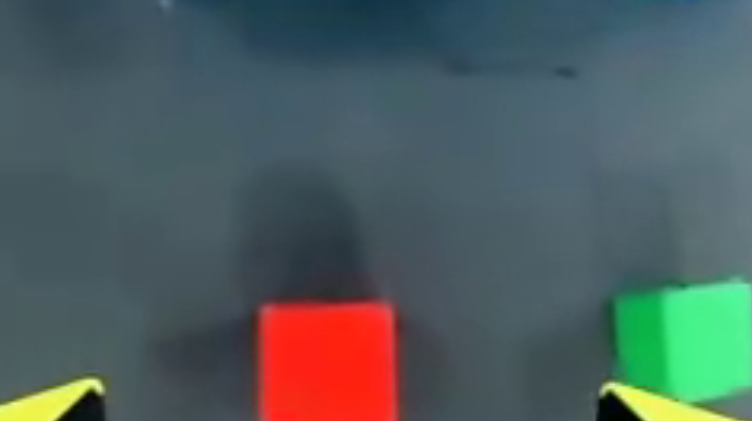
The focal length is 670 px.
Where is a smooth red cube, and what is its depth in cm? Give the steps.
Location: (326, 352)
Edges: (259, 369), (393, 369)
Apparent size = 393 - 259 = 134 px
Actual size ≈ 3.0 cm
Distance from the camera = focal length × actual size / apparent size = 670 × 3.0 / 134 = 15.0 cm
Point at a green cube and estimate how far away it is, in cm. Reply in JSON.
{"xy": [686, 339], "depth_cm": 15.2}
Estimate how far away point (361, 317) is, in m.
0.148
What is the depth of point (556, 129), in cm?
19.3
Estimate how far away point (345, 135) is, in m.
0.188
